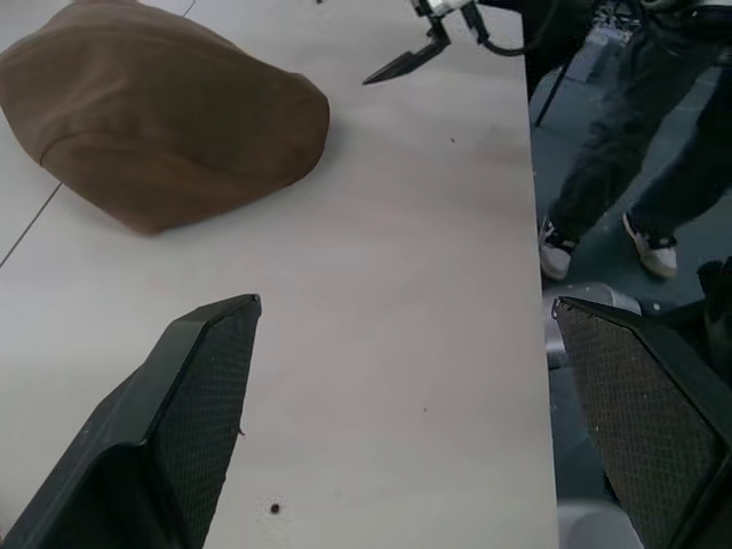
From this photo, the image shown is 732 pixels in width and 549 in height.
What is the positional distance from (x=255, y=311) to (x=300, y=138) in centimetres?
30.7

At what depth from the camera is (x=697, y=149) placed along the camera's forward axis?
0.979 meters

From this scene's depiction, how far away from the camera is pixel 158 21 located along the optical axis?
332 millimetres

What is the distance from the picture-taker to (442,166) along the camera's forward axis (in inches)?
16.45

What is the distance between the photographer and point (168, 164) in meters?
0.309

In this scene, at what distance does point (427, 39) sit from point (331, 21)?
115 millimetres

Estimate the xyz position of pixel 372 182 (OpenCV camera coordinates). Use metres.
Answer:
(0.006, -0.083, 0.396)

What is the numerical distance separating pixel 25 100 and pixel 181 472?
349 mm

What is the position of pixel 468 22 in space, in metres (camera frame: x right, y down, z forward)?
(0.094, -0.235, 0.409)

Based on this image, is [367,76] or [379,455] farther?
[367,76]

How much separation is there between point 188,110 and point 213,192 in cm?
5.9

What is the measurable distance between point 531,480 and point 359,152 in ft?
0.977

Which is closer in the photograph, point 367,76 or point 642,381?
point 642,381

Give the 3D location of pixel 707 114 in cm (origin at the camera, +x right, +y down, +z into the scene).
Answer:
(72.7, -34.7, 94.3)

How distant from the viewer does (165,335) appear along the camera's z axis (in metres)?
0.075

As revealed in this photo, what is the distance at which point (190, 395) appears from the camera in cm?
6.7

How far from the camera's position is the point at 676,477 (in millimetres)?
65

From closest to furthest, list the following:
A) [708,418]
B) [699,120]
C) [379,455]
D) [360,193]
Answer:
[708,418], [379,455], [360,193], [699,120]

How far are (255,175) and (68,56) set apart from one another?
145 millimetres

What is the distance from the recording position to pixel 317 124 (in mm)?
394

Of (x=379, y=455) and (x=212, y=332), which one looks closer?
(x=212, y=332)

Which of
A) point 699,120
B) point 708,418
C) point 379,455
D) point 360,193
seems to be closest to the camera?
point 708,418

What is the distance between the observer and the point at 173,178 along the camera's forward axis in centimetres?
31.5
